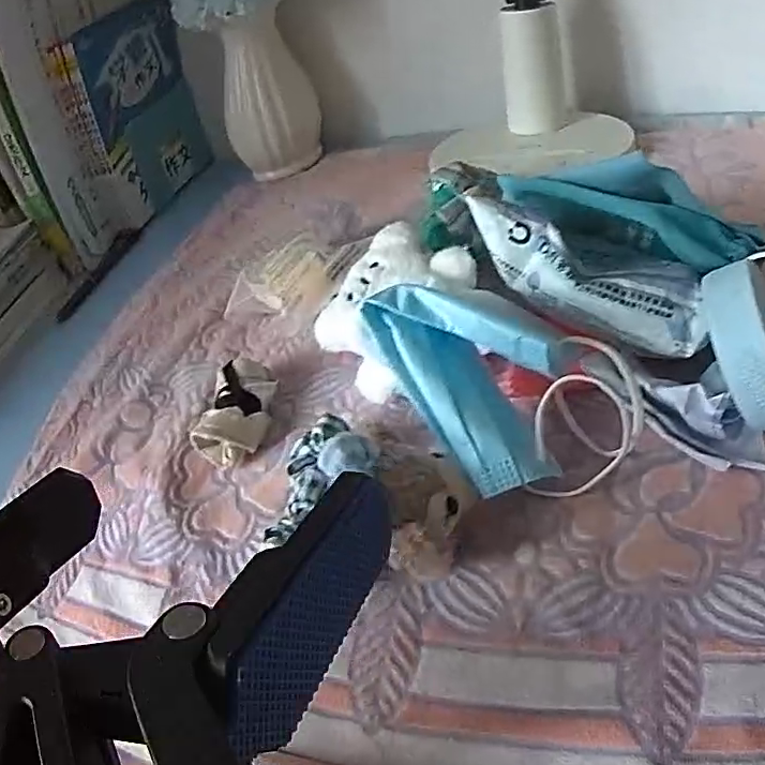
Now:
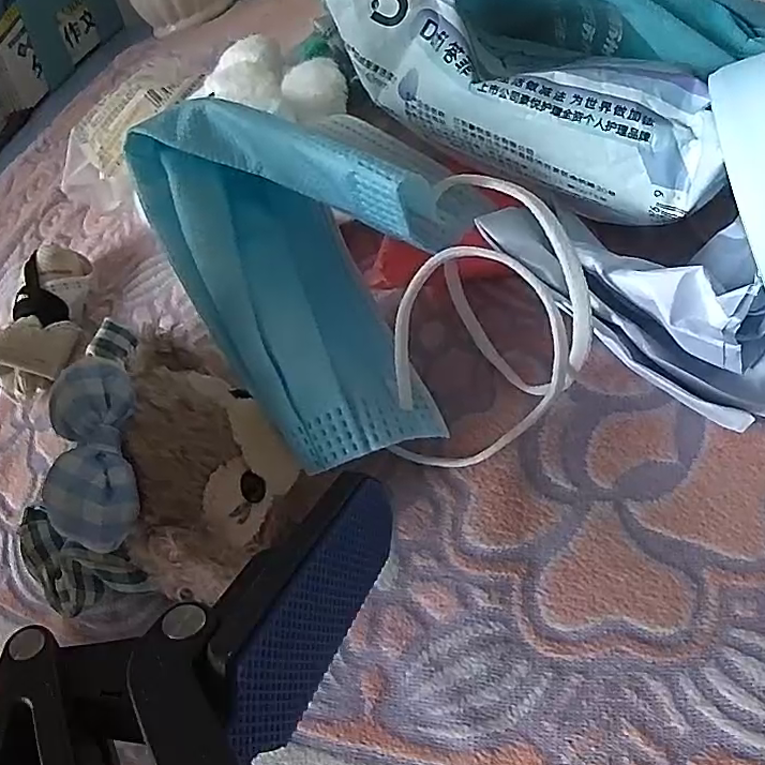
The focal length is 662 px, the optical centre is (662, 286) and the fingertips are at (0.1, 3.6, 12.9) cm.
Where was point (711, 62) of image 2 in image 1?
[705, 262]
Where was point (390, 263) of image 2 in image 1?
[517, 380]
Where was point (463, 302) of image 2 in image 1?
[563, 405]
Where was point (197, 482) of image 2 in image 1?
[423, 501]
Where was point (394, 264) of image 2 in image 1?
[521, 381]
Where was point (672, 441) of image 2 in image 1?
[687, 479]
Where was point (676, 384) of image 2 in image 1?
[690, 447]
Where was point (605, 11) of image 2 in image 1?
[643, 228]
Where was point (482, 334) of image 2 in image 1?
[575, 423]
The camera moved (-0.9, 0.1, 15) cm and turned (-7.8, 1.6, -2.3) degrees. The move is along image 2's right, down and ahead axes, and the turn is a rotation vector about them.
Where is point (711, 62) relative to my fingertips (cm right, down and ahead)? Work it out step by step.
Match in image 1: (705, 262)
Lens distortion: too large to triangulate
Depth ≈ 16.2 cm
Right of the camera ≈ 1.3 cm
Down from the camera ≈ -5.7 cm
Offset = (right, down, depth) - fingertips = (1.3, -5.7, 16.2) - (0.1, 3.6, 12.9) = (1.2, -9.3, 3.3) cm
If I closed now, would that point be between the fingertips? no
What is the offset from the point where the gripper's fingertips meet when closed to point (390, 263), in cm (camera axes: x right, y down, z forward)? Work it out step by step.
Match in image 1: (517, 380)
Lens distortion: too large to triangulate
Depth ≈ 16.3 cm
Right of the camera ≈ -7.1 cm
Down from the camera ≈ -0.6 cm
Offset = (right, down, depth) - fingertips = (-7.1, -0.6, 16.3) - (0.1, 3.6, 12.9) = (-7.2, -4.2, 3.4) cm
If I closed now, would that point be between the fingertips? no
